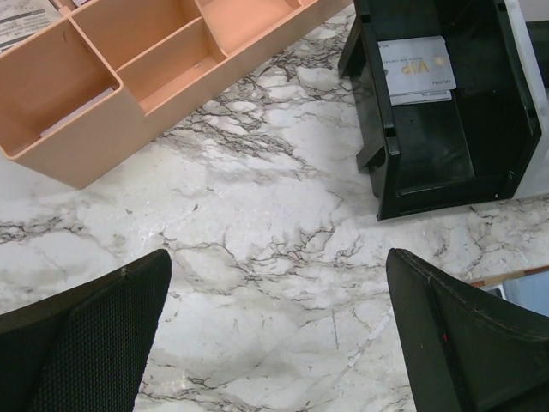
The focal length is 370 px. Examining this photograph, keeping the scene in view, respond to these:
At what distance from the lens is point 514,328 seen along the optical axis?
0.219 ft

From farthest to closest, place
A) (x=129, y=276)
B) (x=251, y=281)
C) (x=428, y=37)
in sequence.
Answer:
(x=428, y=37)
(x=251, y=281)
(x=129, y=276)

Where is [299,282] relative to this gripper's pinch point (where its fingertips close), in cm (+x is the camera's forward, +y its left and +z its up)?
(16.6, -2.0, -4.5)

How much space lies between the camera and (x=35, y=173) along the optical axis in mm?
323

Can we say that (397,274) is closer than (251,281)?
Yes

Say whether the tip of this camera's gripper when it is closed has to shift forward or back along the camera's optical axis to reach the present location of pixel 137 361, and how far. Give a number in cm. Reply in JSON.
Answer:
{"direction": "back", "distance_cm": 3.1}

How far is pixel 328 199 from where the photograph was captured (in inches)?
12.92

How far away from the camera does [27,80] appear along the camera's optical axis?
274mm

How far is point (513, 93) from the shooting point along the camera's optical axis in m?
0.275

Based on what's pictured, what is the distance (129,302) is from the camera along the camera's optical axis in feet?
0.369

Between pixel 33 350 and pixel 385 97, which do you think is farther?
pixel 385 97

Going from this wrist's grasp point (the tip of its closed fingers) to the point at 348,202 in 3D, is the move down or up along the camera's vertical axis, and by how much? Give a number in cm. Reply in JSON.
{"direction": "up", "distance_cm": 2.4}

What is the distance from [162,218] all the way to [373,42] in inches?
8.59

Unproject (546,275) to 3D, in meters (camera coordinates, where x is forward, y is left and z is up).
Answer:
(0.312, -0.242, -0.061)

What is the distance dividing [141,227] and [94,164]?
62 millimetres

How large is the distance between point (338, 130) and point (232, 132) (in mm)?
97

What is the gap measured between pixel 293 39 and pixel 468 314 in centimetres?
32.2

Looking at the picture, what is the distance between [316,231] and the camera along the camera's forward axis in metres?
0.323

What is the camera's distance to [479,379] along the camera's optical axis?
7.5cm

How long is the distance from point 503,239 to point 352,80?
8.02 inches

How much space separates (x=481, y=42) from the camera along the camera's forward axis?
0.302 metres

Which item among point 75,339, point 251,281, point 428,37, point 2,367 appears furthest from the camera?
point 428,37

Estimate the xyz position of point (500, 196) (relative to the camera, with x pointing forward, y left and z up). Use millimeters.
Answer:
(299, -190, 8)

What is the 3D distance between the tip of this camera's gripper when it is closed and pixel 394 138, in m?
0.151

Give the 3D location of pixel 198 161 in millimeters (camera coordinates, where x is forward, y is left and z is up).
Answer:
(330, 66, 39)

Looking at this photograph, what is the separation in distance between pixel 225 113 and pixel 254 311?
6.88 inches

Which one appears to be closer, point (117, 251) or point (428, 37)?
point (117, 251)
